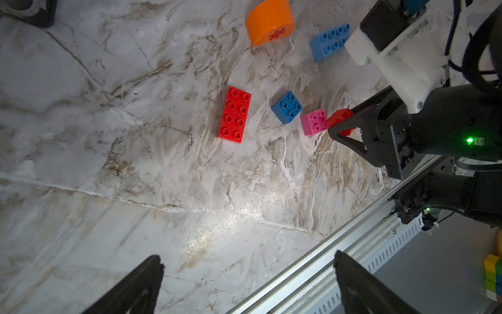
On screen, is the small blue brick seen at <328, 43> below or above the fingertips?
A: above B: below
A

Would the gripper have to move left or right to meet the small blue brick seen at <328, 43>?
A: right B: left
A

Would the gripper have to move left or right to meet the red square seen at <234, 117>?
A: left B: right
A

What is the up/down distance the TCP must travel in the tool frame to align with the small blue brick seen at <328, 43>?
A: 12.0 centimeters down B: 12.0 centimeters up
B

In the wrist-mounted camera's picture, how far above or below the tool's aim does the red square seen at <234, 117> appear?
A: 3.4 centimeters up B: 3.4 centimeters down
A

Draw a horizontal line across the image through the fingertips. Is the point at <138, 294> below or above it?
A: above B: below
B

